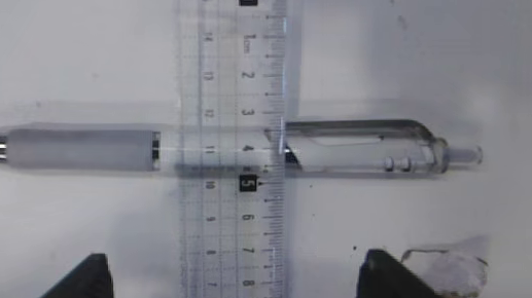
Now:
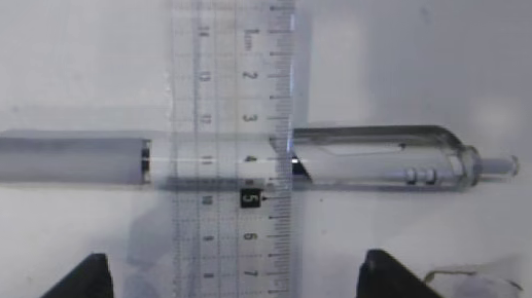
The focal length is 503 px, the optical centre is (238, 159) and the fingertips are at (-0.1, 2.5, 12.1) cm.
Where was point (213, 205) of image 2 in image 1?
[215, 189]
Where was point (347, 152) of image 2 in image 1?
[333, 143]
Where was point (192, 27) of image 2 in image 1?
[198, 32]
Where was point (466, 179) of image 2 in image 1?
[437, 167]
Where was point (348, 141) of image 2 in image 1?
[334, 133]
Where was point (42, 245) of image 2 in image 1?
[62, 225]
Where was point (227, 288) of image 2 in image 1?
[228, 263]
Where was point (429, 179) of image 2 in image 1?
[405, 166]
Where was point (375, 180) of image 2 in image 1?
[357, 167]
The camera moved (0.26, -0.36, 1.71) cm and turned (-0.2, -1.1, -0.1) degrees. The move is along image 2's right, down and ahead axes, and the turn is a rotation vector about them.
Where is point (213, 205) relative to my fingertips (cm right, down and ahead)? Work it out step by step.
Match in image 1: (215, 189)
Lens distortion: small
Corrected for the turn = (215, 189) rotated by (0.2, 1.1, 0.1) degrees = (225, 187)
Disparity in y = 187 - 205 = -18 px
Pixels from centre = 187 - 159 = 28 px
Depth = (focal length × move down - pixels from centre × move ahead) / disparity = (503 × (-0.36) - 28 × 1.71) / (-18) = (-181.08 - 47.88) / (-18) = -228.96 / (-18) = 12.7 cm
Right of the camera = (x - centre x) × depth / focal length = (213 - 238) × 12.7 / 503 = -0.6 cm
Down from the camera = (y - centre y) × depth / focal length = (205 - 159) × 12.7 / 503 = 1.2 cm
Offset = (right, down, depth) - fingertips = (-0.6, 1.2, 12.7) - (-0.1, 2.5, 12.1) = (-0.5, -1.3, 0.6) cm
Between the fingers? maybe
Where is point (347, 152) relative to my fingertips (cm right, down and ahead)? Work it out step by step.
Match in image 1: (333, 143)
Lens distortion: small
Corrected for the turn = (333, 143) rotated by (0.2, 1.1, 0.1) degrees = (343, 141)
Disparity in y = 141 - 152 = -11 px
Pixels from centre = 141 - 159 = -18 px
Depth = (focal length × move down - pixels from centre × move ahead) / disparity = (503 × (-0.36) - (-18) × 1.71) / (-11) = (-181.08 - (-30.78)) / (-11) = -150.3 / (-11) = 13.7 cm
Right of the camera = (x - centre x) × depth / focal length = (347 - 238) × 13.7 / 503 = 3.0 cm
Down from the camera = (y - centre y) × depth / focal length = (152 - 159) × 13.7 / 503 = -0.2 cm
Offset = (right, down, depth) - fingertips = (3.0, -0.2, 13.7) - (-0.1, 2.5, 12.1) = (3.1, -2.7, 1.6) cm
Between the fingers? no
